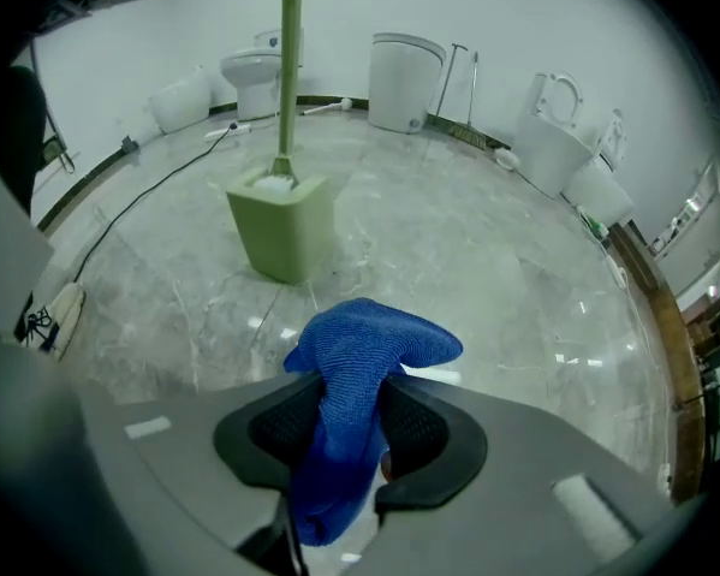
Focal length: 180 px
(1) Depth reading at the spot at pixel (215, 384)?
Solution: 145 millimeters.
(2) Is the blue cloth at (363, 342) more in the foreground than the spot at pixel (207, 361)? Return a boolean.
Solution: true
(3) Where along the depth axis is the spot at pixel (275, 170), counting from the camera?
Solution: Estimated at 157 millimeters.
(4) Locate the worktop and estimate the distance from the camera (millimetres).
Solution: I can't spot any worktop.
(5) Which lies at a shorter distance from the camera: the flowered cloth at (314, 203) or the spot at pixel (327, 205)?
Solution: I can't find the flowered cloth in this picture.
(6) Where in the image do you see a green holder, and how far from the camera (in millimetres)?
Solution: (284, 229), 151 millimeters
